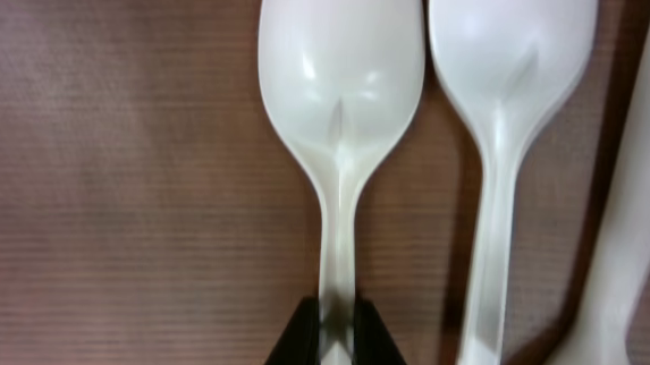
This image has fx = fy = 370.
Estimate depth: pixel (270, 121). 8.8 cm.
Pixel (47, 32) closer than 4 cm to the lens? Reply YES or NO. NO.
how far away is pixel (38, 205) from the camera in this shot 9.5 cm.
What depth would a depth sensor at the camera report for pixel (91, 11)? 8.4 cm.
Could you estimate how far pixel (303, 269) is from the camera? 9.6 cm.
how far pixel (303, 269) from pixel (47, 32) 8.2 cm.
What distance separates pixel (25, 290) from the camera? 10.0 cm.
